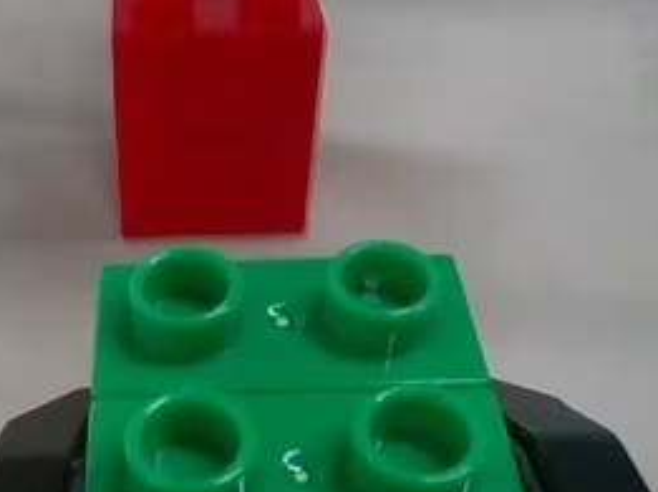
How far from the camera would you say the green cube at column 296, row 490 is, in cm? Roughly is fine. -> approx. 7 centimeters
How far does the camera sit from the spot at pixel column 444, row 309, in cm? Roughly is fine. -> approx. 9 centimeters
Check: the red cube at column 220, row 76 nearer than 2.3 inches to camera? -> no
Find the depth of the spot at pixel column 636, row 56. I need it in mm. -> approx. 232 millimeters
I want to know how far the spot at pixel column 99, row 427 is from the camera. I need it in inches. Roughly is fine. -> approx. 3 inches
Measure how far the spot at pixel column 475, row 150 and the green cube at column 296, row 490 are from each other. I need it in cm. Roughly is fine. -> approx. 13 centimeters
